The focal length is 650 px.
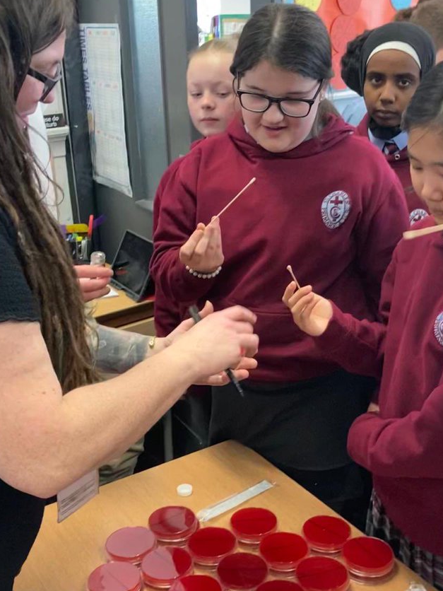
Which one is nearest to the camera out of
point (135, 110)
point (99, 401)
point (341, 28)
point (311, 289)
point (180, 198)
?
point (99, 401)

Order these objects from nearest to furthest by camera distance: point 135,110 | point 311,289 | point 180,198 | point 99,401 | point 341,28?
point 99,401, point 311,289, point 180,198, point 135,110, point 341,28

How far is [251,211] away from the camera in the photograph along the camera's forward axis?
146cm

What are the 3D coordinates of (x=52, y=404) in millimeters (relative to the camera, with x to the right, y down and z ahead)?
(-172, 112, 666)

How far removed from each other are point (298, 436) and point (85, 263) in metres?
1.46

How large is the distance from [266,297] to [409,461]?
52 centimetres

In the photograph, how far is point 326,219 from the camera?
1450 mm

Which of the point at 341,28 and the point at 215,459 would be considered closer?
the point at 215,459

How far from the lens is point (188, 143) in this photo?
2.10 metres

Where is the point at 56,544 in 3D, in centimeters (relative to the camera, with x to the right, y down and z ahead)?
(-31, 46, 119)

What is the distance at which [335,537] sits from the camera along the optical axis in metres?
1.15

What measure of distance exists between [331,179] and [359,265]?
221 mm

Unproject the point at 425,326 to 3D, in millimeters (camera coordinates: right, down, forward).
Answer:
(363, 56, 1148)

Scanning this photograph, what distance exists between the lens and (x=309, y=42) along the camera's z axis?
1351 mm

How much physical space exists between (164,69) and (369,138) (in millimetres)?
689

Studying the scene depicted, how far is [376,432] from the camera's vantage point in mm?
1188

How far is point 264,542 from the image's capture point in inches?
45.2

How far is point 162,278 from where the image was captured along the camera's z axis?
155 cm

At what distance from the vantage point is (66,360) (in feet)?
2.87

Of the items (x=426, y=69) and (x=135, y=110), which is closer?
(x=426, y=69)

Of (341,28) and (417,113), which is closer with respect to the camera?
(417,113)

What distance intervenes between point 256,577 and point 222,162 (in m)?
0.90

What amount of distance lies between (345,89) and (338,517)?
225 centimetres
